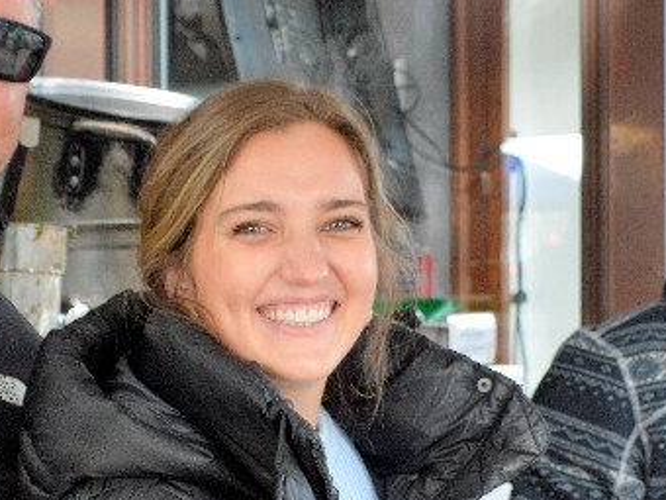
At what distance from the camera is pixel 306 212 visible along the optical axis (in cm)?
161

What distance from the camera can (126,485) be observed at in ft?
4.49

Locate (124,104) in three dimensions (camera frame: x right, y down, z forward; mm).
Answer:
(-354, -245, 3051)

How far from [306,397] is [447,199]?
311 centimetres

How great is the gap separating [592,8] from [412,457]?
328cm

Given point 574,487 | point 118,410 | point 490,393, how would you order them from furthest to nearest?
point 574,487, point 490,393, point 118,410

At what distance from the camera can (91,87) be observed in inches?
118

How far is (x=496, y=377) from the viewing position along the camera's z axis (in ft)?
5.88

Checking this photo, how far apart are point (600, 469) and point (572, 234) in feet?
8.74

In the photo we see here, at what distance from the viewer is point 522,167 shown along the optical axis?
487cm

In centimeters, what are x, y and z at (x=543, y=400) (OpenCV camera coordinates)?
(27, 20, 235)

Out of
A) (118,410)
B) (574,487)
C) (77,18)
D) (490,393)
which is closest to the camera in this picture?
(118,410)

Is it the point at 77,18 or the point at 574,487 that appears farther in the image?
the point at 77,18

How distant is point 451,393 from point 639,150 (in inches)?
125

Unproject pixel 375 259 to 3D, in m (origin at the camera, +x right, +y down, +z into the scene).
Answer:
(0.04, 0.01, 1.68)

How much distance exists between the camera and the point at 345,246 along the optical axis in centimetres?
163

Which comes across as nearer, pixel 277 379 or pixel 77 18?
pixel 277 379

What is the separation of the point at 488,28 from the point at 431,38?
0.18 meters

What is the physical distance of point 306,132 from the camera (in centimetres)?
162

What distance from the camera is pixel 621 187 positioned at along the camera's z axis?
15.9 ft

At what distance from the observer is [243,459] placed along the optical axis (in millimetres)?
1430

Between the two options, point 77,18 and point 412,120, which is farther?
point 412,120

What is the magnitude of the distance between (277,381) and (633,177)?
11.0ft
